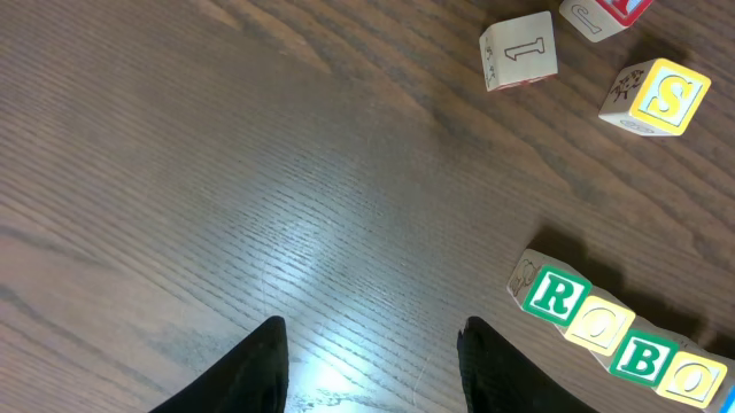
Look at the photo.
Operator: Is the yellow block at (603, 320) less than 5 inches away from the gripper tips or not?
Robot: no
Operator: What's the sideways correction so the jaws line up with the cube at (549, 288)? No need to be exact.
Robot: 4 inches to the right
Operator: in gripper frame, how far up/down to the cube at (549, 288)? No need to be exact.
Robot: 2 inches down
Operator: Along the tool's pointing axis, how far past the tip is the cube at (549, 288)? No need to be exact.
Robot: around 4 inches
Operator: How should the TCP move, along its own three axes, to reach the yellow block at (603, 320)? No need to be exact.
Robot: 5 inches to the right / 3 inches down / 3 inches forward
